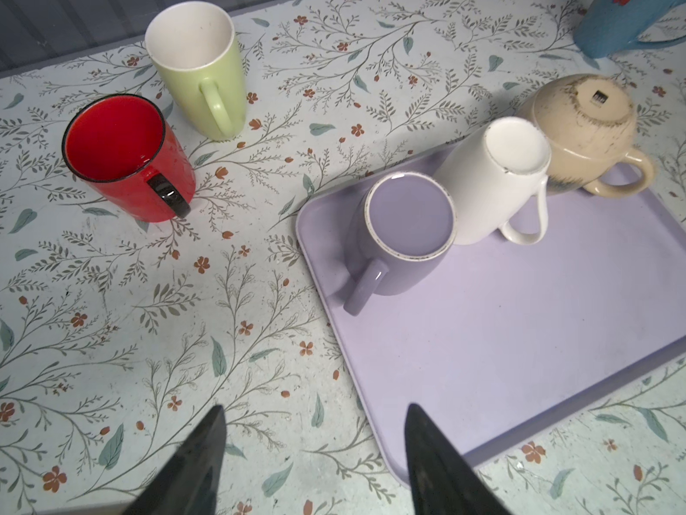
**Question:** Supposing the image were spun a quarter turn four times, would the purple mug at (406, 219) lie to the right or left of the beige mug at (583, 122)?
A) left B) right
**Answer:** A

**Question:** A gripper heading camera-right to come level with the white mug at (497, 181) halts here. Which error is this, stopped short or overshot?
A) overshot B) stopped short
**Answer:** B

